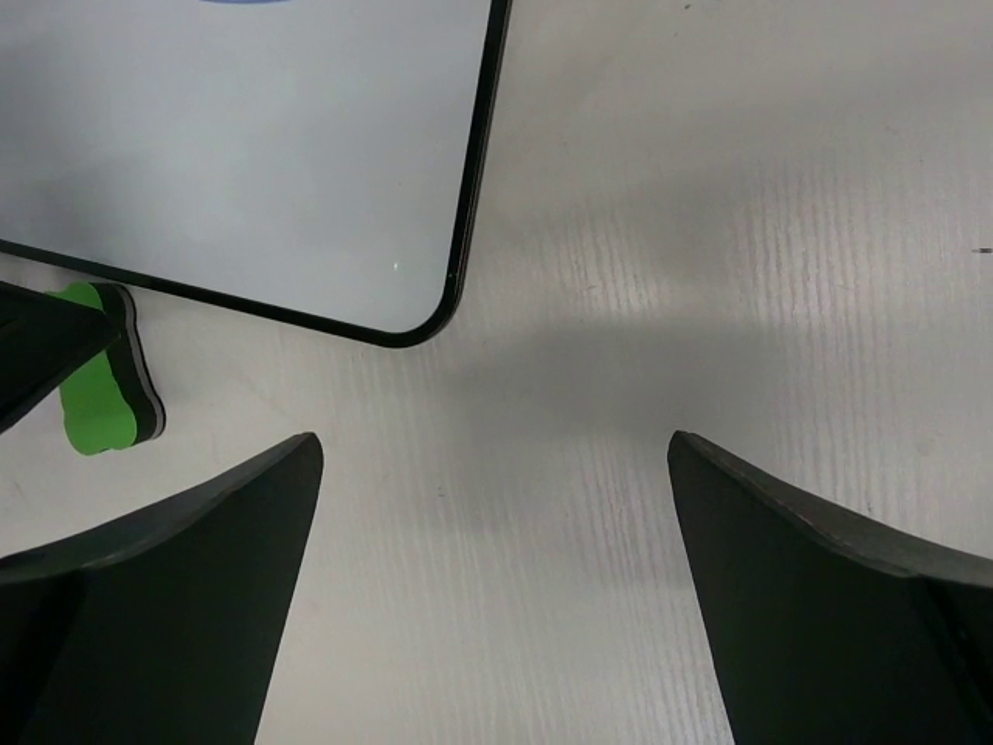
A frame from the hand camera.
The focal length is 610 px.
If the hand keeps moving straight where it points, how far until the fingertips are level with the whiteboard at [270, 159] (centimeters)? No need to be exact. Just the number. 13
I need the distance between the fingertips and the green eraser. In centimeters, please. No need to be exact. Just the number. 19
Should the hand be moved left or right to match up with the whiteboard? left
